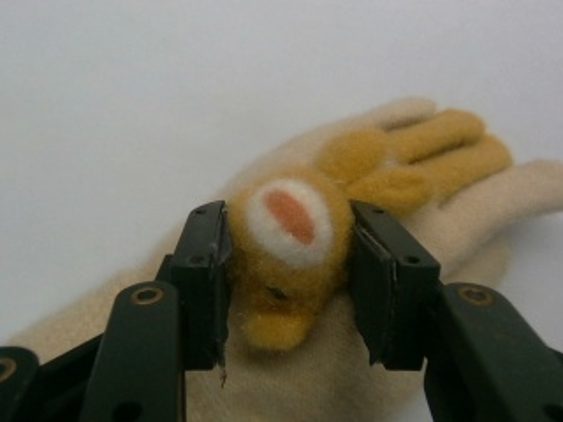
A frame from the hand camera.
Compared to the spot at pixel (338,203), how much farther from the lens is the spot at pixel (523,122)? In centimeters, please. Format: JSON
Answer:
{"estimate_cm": 10.0}
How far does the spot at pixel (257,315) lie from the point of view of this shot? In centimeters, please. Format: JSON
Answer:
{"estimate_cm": 9.1}
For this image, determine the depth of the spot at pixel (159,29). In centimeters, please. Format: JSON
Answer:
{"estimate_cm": 21.5}
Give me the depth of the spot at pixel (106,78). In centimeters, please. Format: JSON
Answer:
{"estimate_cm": 19.1}
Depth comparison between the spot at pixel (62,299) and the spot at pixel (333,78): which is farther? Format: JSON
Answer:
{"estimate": "spot at pixel (333,78)"}
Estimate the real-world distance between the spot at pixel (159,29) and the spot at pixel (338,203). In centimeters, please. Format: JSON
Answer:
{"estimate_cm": 17.9}
